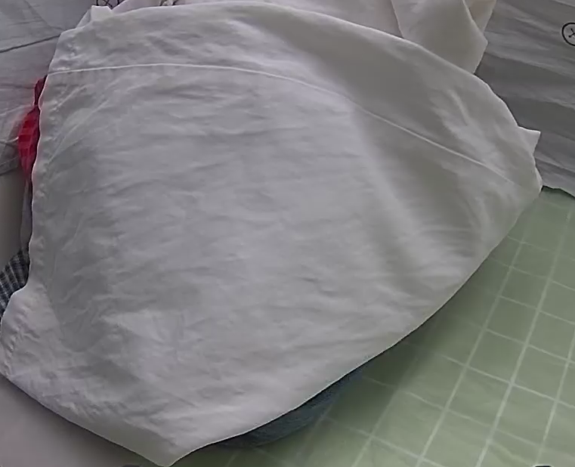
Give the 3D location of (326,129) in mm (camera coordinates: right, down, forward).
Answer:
(23, -64, 339)

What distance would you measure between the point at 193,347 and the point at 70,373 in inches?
4.86

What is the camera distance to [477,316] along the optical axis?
1.499ft

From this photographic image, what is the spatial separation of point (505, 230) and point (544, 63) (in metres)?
0.291

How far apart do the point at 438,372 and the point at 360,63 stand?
236 mm

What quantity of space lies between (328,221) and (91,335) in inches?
6.90

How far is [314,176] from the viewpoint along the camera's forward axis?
33.5 cm

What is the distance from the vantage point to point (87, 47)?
402 millimetres

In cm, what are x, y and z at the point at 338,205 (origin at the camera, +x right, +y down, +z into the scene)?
(3.0, -1.7, 33.5)

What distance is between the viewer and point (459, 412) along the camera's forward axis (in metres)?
0.378

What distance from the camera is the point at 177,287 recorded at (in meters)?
0.329

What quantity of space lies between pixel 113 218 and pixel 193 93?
0.310 ft

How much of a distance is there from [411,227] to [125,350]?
0.639 feet

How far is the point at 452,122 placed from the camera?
1.115 ft

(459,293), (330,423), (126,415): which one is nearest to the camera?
(126,415)

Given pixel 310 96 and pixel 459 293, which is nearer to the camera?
pixel 310 96

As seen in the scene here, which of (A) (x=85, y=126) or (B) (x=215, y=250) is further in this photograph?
(A) (x=85, y=126)

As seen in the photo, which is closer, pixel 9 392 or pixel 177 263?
pixel 177 263

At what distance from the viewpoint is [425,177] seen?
1.149ft

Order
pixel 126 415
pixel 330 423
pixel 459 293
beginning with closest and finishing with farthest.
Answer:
pixel 126 415
pixel 330 423
pixel 459 293

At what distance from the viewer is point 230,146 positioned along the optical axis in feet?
1.118

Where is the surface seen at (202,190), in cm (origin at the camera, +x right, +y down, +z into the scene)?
(-5.1, -2.7, 34.0)

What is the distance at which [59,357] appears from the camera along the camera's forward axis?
0.392 metres
